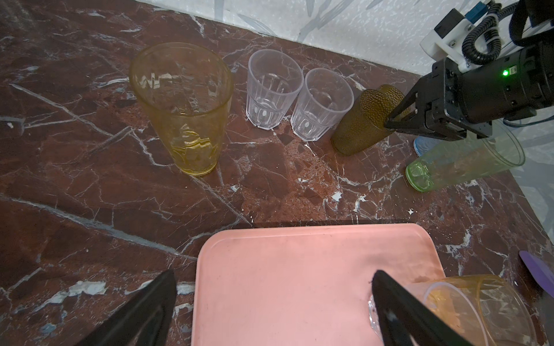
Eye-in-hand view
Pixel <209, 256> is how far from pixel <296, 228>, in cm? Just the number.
11.9
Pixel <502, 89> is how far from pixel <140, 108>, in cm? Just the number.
44.0
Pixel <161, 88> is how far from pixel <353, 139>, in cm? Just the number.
28.3
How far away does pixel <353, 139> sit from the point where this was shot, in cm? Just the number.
33.2
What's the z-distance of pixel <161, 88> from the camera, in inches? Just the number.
7.3
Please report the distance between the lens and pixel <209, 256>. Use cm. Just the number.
24.1
